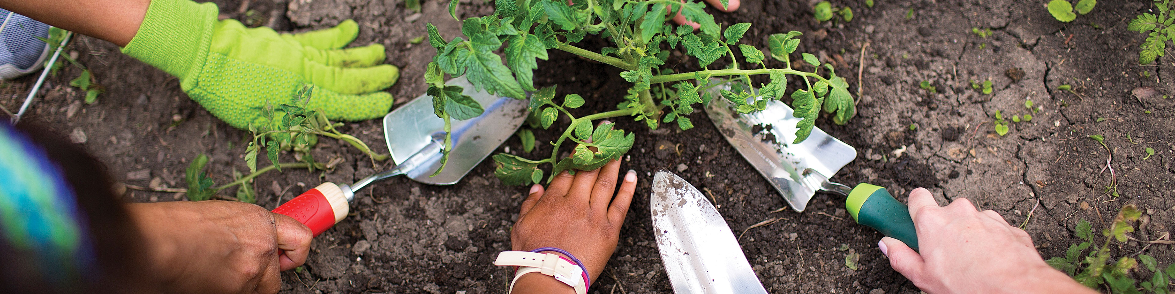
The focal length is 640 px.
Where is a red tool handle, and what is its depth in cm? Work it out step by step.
Pixel: (317, 207)
Opposite edges: (274, 212), (345, 202)
Size in pixels = √((345 - 274)² + (212 - 202)²) = 72 px
Physical size ≈ 6.7 cm
Depth = focal length × physical size / size in pixels = 640 × 6.7 / 72 = 59.6 cm
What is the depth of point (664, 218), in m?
0.633
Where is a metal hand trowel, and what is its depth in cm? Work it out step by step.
Pixel: (417, 152)
Opposite edges: (281, 213), (525, 100)
Size in pixels = √((525 - 281)² + (213 - 100)²) = 269 px
Physical size ≈ 27.7 cm
Depth = focal length × physical size / size in pixels = 640 × 27.7 / 269 = 65.9 cm
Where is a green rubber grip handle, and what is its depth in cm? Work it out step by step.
Pixel: (881, 213)
Opposite edges: (850, 192), (917, 239)
Size in pixels = √((917 - 850)² + (239 - 192)²) = 82 px
Physical size ≈ 7.4 cm
Depth = focal length × physical size / size in pixels = 640 × 7.4 / 82 = 57.8 cm
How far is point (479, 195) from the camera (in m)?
0.679
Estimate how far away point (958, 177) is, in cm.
64.8
